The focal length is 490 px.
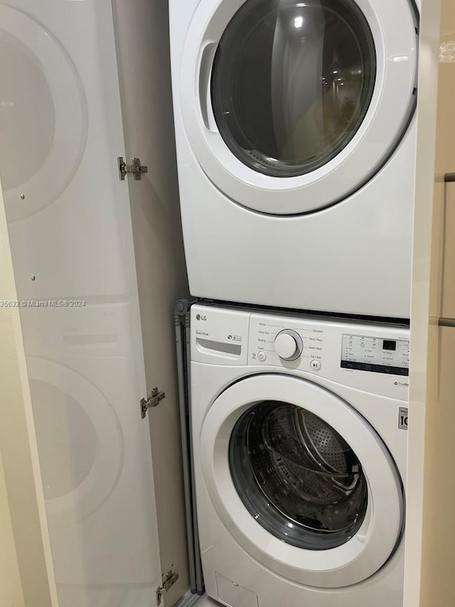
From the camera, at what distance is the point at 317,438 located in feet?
3.95

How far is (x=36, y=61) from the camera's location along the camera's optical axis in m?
0.89

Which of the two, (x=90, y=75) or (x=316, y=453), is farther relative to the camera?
(x=316, y=453)

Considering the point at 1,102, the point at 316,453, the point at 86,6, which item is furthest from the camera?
the point at 316,453

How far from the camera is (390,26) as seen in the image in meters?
0.84

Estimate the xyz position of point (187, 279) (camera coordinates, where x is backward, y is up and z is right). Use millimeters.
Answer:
(-1393, 69, -113)

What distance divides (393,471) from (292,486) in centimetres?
37

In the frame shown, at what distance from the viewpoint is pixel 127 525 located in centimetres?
121

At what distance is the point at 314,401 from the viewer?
41.5 inches

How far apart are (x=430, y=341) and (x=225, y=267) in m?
0.65

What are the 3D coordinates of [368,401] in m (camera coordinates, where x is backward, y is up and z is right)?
(-0.99, -0.20, 0.29)

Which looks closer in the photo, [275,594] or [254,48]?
[254,48]

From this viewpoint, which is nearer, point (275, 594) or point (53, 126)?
point (53, 126)

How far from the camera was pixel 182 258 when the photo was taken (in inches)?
53.7

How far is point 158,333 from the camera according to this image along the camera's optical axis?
4.23 feet

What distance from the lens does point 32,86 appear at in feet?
2.90

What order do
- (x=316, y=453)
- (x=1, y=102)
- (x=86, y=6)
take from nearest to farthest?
(x=1, y=102) → (x=86, y=6) → (x=316, y=453)

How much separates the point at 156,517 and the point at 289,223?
880 millimetres

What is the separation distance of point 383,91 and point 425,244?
1.51 feet

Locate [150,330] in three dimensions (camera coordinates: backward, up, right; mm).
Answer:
(-1257, -68, -197)

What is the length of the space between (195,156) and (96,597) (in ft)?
3.37

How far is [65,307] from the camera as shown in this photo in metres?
0.98

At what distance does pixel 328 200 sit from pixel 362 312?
0.78ft
